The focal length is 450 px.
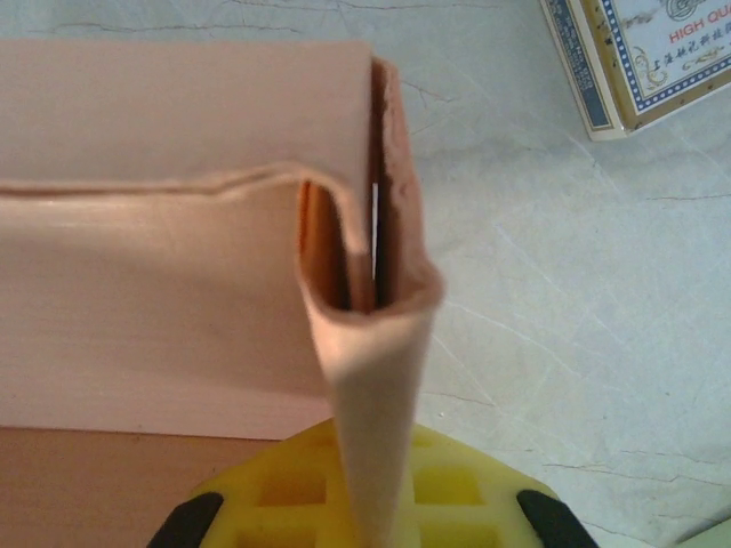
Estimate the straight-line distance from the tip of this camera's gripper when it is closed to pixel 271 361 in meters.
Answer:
0.027

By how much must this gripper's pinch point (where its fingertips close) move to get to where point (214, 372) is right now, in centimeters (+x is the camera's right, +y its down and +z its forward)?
(-3.4, -1.4, 0.6)

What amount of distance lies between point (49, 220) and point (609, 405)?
171 mm

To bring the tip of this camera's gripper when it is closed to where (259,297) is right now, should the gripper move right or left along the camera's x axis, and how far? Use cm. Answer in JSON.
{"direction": "left", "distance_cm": 2.0}

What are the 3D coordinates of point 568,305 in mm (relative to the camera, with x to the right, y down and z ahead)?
(68, 10, 146)

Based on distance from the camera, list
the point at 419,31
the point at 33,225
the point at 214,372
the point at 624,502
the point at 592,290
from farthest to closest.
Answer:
1. the point at 624,502
2. the point at 592,290
3. the point at 419,31
4. the point at 214,372
5. the point at 33,225

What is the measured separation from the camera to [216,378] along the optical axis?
0.329 ft

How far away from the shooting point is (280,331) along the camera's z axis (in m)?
0.089

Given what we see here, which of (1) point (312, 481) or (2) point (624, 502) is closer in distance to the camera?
(1) point (312, 481)

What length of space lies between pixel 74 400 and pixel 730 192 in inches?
7.76

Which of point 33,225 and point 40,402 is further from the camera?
point 40,402

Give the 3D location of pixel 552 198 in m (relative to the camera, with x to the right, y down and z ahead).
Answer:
(0.059, -0.024, 0.138)

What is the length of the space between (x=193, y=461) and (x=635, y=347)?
0.471 feet

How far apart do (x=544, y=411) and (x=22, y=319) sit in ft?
0.503

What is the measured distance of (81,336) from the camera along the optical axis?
9.5cm

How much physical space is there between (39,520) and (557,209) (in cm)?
17.1

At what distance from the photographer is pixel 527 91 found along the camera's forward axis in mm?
130

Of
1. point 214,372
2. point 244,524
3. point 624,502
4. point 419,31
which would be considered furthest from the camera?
point 624,502

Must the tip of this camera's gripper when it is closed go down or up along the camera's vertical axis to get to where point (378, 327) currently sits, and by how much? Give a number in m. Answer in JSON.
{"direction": "up", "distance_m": 0.030}

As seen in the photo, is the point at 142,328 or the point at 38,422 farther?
the point at 38,422

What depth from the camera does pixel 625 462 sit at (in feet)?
0.530

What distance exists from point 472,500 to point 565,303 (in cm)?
9.8

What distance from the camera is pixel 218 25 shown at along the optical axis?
0.123 metres

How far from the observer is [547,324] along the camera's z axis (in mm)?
148

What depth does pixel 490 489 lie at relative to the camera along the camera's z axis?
0.064m

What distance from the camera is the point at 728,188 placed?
0.456ft

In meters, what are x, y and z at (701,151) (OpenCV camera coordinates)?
(0.104, -0.038, 0.136)
